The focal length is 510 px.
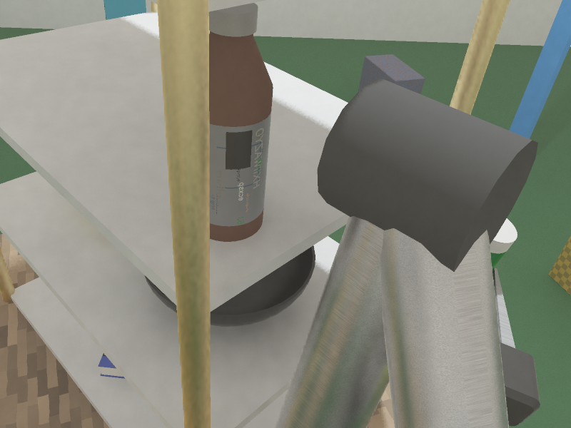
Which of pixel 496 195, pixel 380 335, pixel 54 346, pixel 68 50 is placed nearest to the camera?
pixel 496 195

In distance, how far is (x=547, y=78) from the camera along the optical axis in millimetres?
2384

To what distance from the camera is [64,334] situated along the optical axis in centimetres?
76.5

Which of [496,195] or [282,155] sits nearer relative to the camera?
[496,195]

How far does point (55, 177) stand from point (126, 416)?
39.1cm

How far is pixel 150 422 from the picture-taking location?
67.1 centimetres

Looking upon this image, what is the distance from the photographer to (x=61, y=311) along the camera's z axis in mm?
799

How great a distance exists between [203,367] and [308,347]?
0.244ft

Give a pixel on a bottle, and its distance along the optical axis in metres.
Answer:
(237, 124), 0.318 metres

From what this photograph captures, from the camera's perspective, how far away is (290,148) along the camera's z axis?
1.606 feet

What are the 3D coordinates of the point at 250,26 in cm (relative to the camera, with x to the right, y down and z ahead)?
(-2.0, -10.9, 29.7)

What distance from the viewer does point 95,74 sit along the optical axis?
576 millimetres

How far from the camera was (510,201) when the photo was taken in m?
0.303

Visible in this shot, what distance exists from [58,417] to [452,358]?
591mm

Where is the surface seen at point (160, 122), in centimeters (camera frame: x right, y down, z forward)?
(-12.3, -9.0, 50.6)

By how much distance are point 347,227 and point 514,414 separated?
231 millimetres

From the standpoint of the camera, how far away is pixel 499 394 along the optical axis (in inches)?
11.31

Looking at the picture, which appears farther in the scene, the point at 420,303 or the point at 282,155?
the point at 282,155
